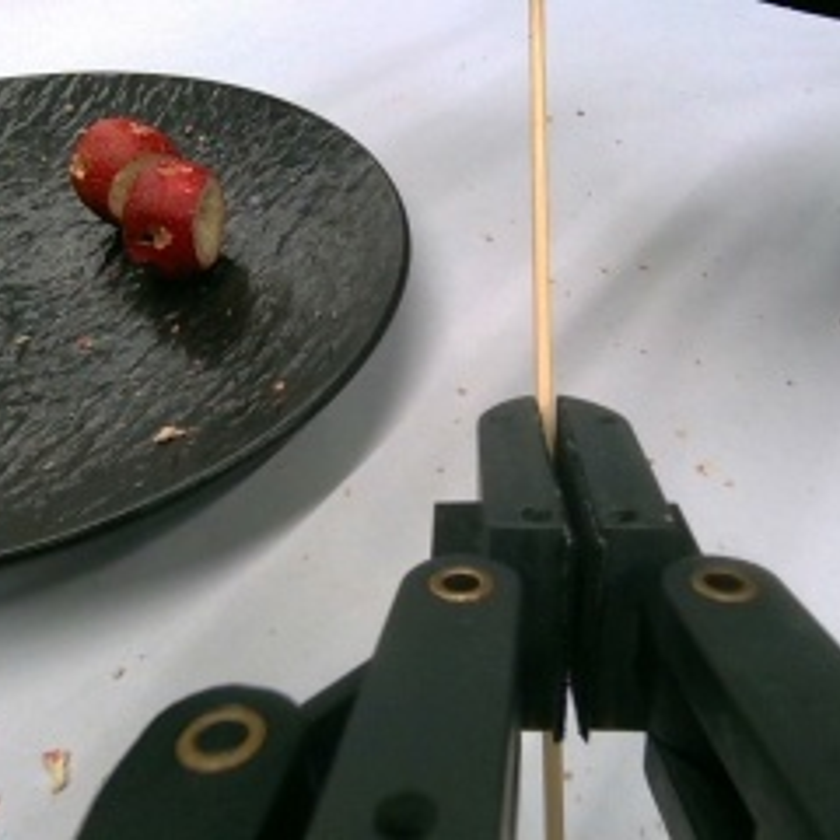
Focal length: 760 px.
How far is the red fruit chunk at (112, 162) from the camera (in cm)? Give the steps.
Real size: about 2.9 cm
Edges: (80, 201), (146, 123)
Apparent size = sqrt((146 - 80)^2 + (201 - 123)^2) = 102 px
Depth = focal length * real size / apparent size = 760 * 2.9 / 102 = 21.6 cm
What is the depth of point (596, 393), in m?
0.205
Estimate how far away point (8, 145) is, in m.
0.249
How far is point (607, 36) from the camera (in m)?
0.371
